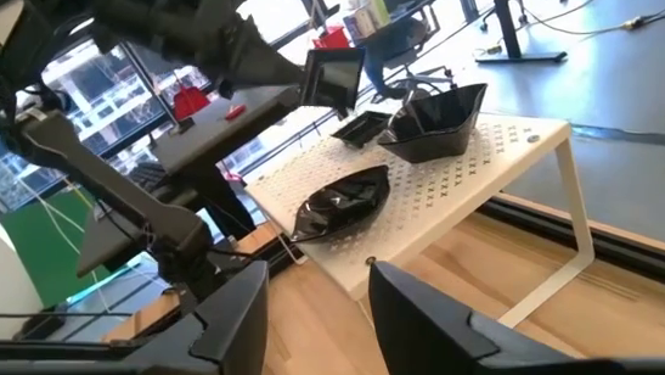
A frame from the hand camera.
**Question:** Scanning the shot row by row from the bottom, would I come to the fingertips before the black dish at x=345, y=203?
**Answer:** Yes.

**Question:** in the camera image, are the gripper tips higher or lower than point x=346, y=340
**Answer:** Higher.

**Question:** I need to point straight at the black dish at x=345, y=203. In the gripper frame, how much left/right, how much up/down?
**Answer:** Right by 39 mm, down by 59 mm.

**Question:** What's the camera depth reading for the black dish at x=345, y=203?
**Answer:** 338 mm.

